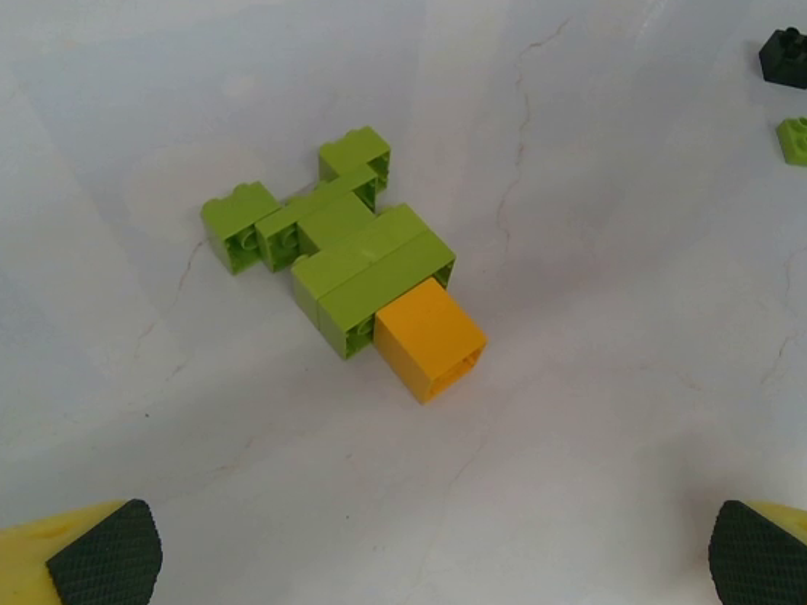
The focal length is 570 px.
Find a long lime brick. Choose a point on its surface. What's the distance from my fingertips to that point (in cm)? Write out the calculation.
Where the fingertips would meet: at (435, 530), depth ≈ 9.4 cm
Long lime brick: at (348, 307), depth ≈ 24.1 cm
Ahead = object depth - fingertip depth = 24.1 - 9.4 = 14.7 cm
Right of the fingertips ≈ -3.4 cm
Down from the fingertips ≈ -3.9 cm
Distance = sqrt(ahead^2 + right^2 + down^2) = sqrt(14.7^2 + (-3.4)^2 + (-3.9)^2) = 15.6 cm
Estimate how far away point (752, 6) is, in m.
0.44
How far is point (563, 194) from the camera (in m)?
0.33
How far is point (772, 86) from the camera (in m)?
0.40
